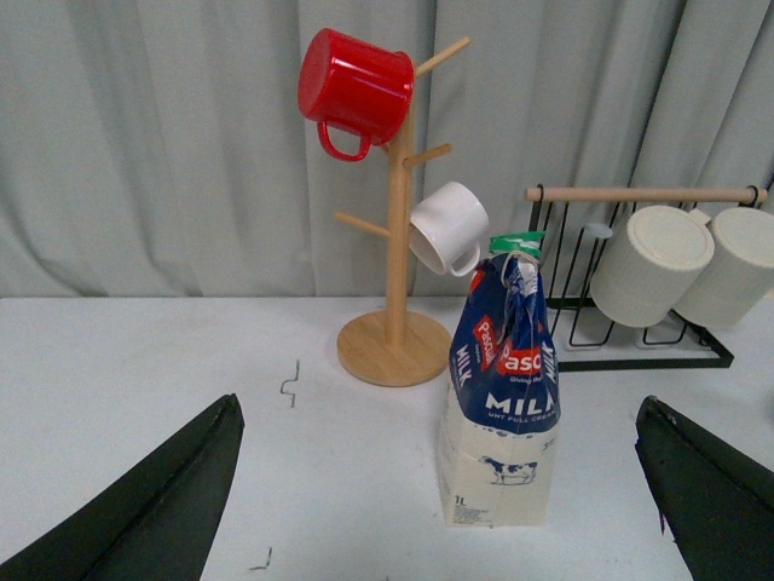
The cup located at [450, 220] is at a depth of 449 millimetres.
The lateral correction needed for the cup located at [450, 220] is to the right.
